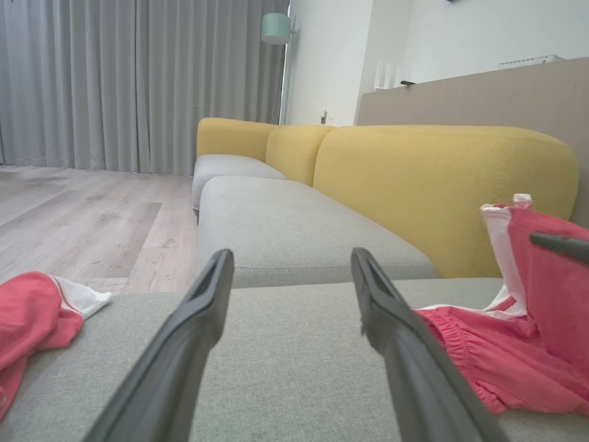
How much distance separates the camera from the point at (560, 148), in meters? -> Approximately 0.716 meters.
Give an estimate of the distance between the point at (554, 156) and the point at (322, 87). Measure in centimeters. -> I'd say 196.3 centimeters.
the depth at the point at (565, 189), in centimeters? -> About 72.1 centimeters from the camera.
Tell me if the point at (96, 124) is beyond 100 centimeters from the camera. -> Yes
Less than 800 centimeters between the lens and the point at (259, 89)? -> Yes
